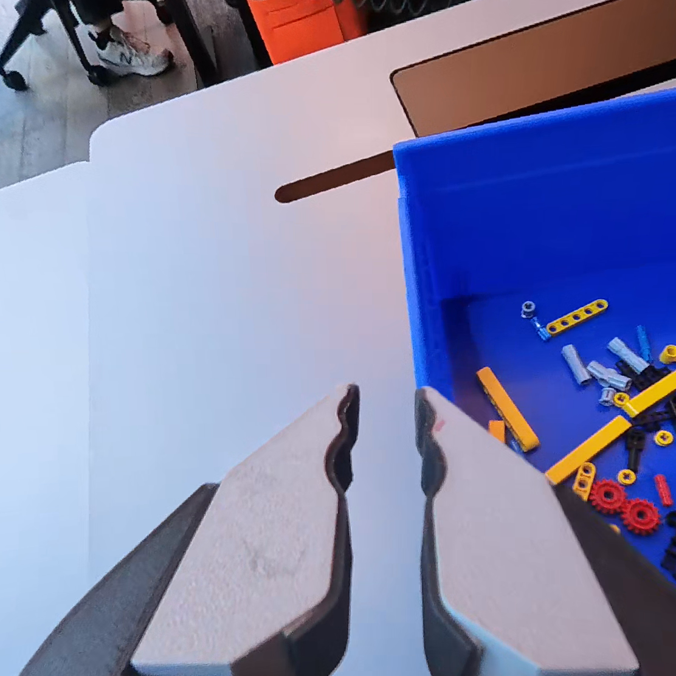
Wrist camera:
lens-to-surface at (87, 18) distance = 1955 millimeters
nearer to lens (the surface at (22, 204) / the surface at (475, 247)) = the surface at (475, 247)
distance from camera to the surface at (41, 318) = 436 millimeters
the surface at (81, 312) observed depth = 427 millimeters
